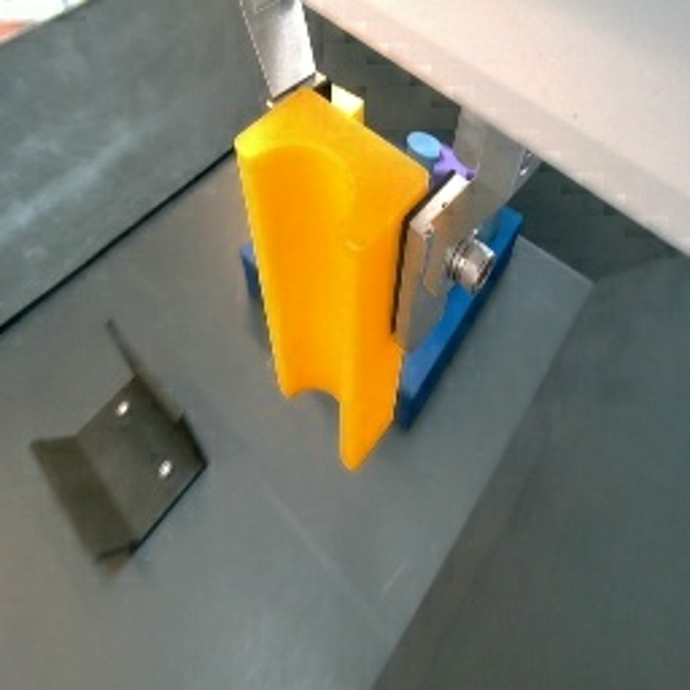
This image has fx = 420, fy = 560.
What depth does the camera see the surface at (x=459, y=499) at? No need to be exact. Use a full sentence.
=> In camera coordinates, the surface at (x=459, y=499) has a depth of 0.38 m.
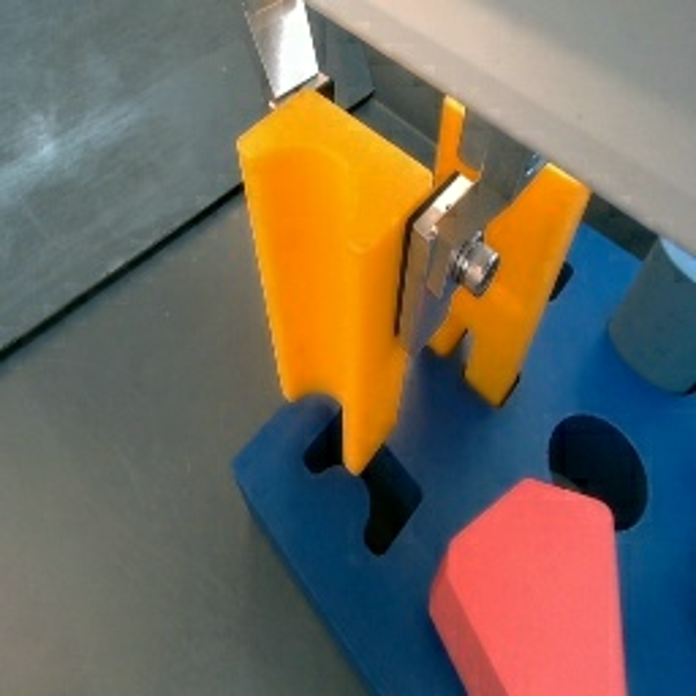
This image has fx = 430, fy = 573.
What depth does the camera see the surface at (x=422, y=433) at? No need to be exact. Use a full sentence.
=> In camera coordinates, the surface at (x=422, y=433) has a depth of 0.20 m.
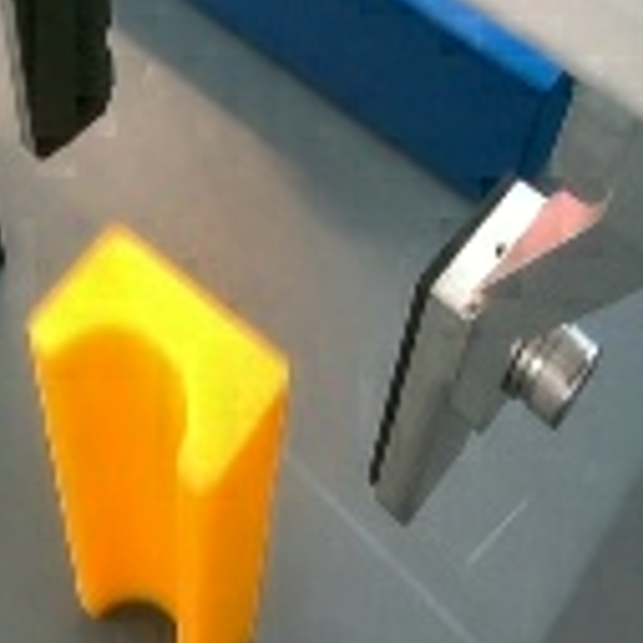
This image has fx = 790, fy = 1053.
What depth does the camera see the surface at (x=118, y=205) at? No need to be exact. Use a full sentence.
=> In camera coordinates, the surface at (x=118, y=205) has a depth of 0.31 m.
